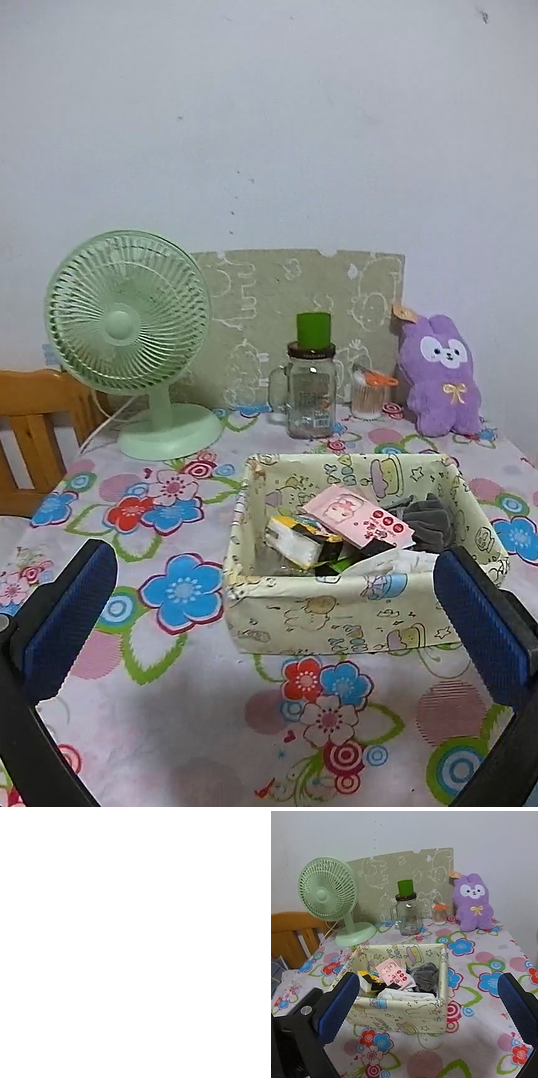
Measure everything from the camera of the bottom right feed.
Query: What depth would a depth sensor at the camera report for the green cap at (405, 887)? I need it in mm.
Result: 542 mm
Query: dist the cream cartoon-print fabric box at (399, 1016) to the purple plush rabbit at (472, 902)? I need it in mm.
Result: 447 mm
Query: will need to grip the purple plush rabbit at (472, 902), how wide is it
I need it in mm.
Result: 133 mm
